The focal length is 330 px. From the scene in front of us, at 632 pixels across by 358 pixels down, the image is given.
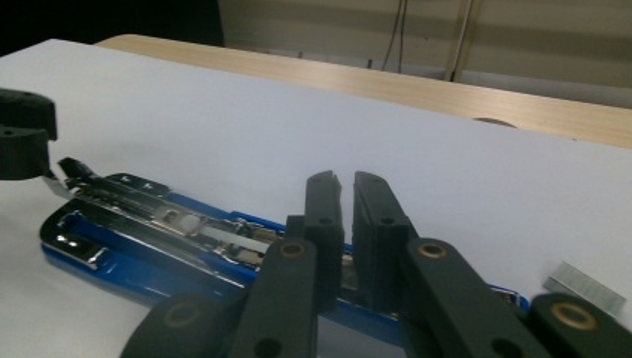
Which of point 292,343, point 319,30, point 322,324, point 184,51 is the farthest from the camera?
point 319,30

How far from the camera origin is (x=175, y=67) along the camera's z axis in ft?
1.11

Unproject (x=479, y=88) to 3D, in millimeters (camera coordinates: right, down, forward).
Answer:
(162, -89, 319)

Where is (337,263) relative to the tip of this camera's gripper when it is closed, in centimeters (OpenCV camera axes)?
(-0.4, 1.3, -3.7)

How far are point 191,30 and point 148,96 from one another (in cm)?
89.6

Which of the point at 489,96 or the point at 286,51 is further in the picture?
the point at 286,51

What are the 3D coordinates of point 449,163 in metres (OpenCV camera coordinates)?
(0.085, -0.010, 0.206)

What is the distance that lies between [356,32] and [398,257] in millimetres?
1377

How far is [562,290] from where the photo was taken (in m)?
0.14

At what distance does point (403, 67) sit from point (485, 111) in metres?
1.14

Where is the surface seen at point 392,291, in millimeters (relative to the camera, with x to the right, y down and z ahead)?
(18, 27, 76)

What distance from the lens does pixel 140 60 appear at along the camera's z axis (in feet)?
1.18

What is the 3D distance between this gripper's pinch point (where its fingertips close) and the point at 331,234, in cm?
3.9

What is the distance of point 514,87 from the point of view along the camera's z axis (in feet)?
4.00

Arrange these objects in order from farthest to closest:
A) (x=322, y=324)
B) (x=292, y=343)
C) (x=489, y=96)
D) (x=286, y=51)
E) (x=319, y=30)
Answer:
(x=286, y=51) > (x=319, y=30) > (x=489, y=96) > (x=322, y=324) > (x=292, y=343)

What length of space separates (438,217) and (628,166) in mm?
128

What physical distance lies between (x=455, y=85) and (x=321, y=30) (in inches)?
45.66

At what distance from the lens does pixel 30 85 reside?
32.9cm

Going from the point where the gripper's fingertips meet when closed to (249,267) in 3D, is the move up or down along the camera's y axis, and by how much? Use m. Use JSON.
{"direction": "down", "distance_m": 0.025}

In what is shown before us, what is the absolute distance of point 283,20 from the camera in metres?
1.39

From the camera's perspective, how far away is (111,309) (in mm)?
144

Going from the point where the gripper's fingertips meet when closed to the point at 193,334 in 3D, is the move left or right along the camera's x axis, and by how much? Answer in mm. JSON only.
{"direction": "left", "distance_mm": 27}

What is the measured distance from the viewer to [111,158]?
22.8 cm

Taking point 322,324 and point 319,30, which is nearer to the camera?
point 322,324

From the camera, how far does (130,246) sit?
14.7 cm

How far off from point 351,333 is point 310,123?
0.16 meters

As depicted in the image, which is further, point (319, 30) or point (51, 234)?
point (319, 30)
